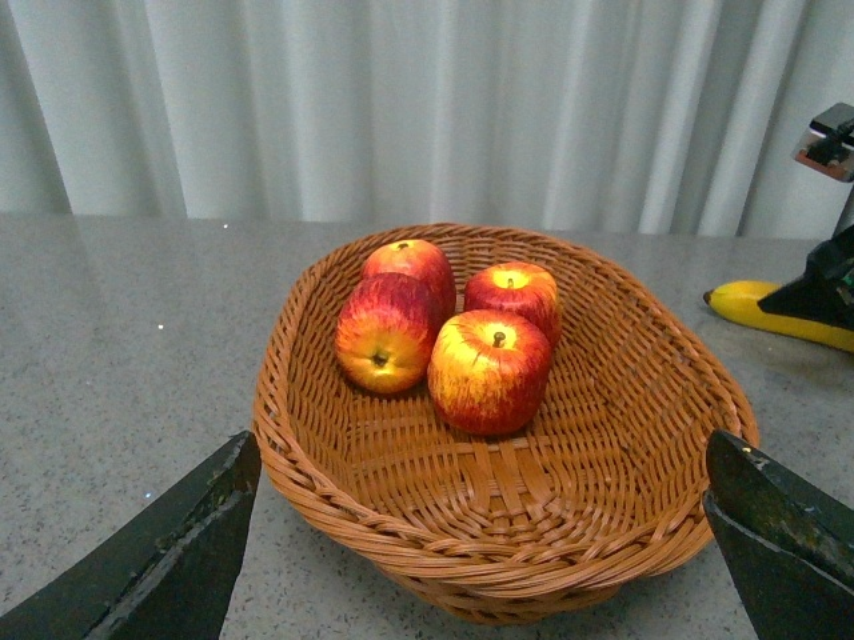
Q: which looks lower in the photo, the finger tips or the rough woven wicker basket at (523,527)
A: The rough woven wicker basket at (523,527).
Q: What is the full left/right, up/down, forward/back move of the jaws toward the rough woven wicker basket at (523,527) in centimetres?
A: Right by 3.7 cm, down by 13.9 cm, forward by 9.4 cm.
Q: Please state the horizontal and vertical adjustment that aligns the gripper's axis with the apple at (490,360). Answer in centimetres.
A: Right by 2.4 cm, down by 8.4 cm.
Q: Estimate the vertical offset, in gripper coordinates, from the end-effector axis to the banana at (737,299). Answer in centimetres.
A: Down by 13.5 cm.
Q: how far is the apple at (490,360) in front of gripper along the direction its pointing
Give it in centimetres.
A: ~15.4 cm.
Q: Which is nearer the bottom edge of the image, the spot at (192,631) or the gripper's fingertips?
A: The spot at (192,631).
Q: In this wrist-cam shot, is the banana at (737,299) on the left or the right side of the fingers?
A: Right.
